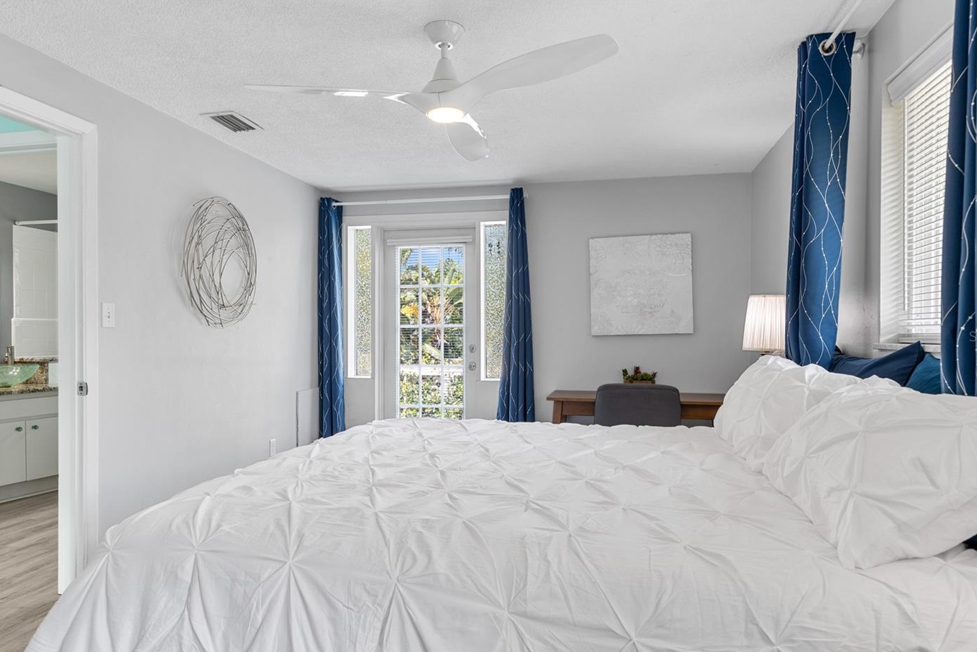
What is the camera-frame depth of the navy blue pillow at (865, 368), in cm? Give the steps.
Opposite edges: (829, 369), (922, 361)
Actual size across the view ≈ 30.9 cm
Size in the image = √((922 - 829)² + (369 - 361)²) = 93 px
Focal length ≈ 630 px
Distance from the camera = focal length × actual size / size in the image = 630 × 30.9 / 93 = 209.3 cm
